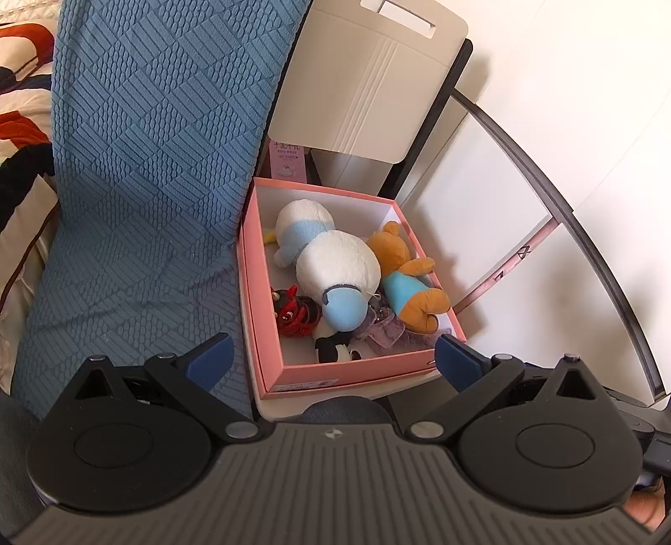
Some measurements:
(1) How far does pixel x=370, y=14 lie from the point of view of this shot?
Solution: about 37 centimeters
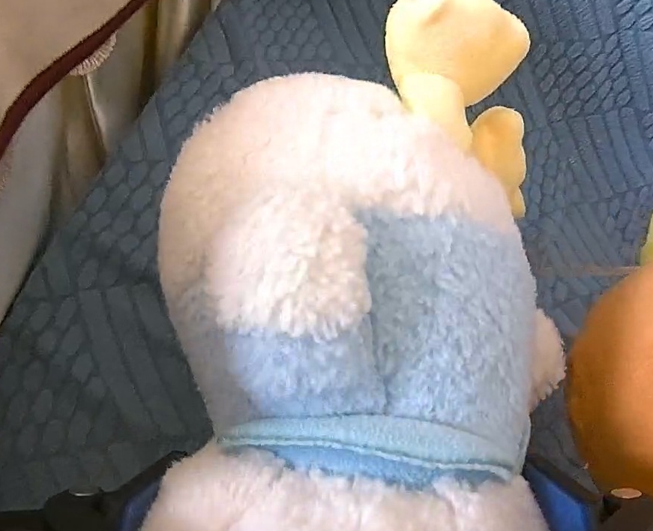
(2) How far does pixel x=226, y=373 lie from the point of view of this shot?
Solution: about 11 centimeters
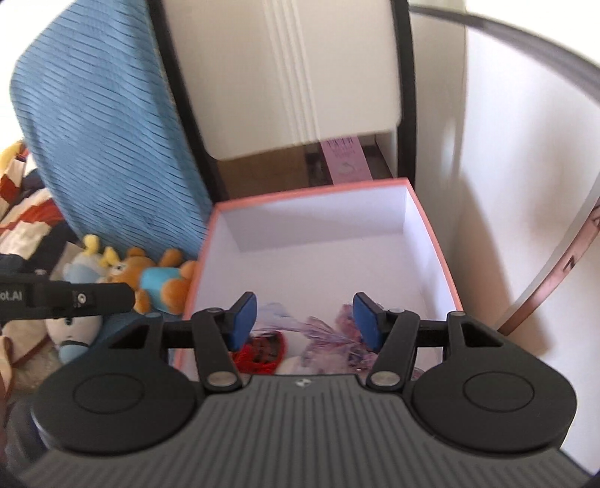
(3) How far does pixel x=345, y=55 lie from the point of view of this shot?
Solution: about 27 centimeters
